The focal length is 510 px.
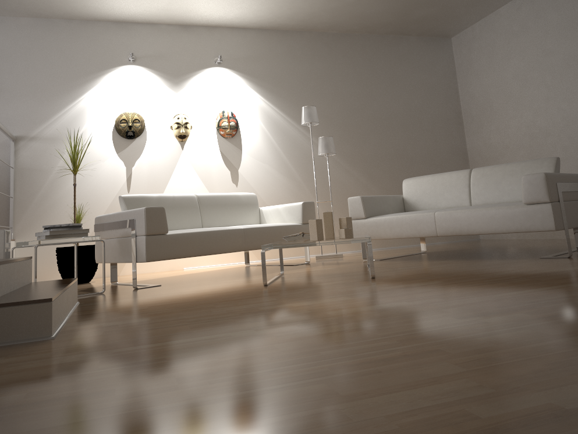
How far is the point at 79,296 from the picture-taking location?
3593 mm

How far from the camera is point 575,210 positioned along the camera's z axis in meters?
3.69

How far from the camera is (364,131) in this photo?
252 inches

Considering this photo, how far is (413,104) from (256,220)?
114 inches

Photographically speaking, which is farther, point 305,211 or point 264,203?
point 264,203

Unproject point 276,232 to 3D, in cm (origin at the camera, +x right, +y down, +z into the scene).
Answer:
(-11, 13, 456)

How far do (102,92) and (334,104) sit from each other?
2.76 meters

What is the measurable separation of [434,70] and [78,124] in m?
4.59

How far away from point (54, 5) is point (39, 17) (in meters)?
0.36

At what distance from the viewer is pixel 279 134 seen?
6.06 m

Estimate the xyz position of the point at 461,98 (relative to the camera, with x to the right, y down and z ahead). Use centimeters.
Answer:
(238, -162, 686)

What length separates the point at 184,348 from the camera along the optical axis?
1692 millimetres

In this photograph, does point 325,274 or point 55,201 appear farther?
point 55,201

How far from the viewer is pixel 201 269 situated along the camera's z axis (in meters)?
5.41

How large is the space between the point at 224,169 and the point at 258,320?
3913 millimetres

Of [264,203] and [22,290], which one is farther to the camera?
[264,203]

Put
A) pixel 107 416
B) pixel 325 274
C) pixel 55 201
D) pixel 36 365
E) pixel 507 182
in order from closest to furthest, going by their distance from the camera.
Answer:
pixel 107 416
pixel 36 365
pixel 325 274
pixel 507 182
pixel 55 201

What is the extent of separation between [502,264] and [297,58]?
3801 mm

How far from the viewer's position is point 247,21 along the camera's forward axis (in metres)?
5.80

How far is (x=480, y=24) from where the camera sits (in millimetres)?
6309

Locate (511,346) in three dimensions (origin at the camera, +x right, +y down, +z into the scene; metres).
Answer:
(0.57, 0.33, 1.37)

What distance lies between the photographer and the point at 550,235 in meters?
5.71

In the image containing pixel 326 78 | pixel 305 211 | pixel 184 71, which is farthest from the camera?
pixel 326 78
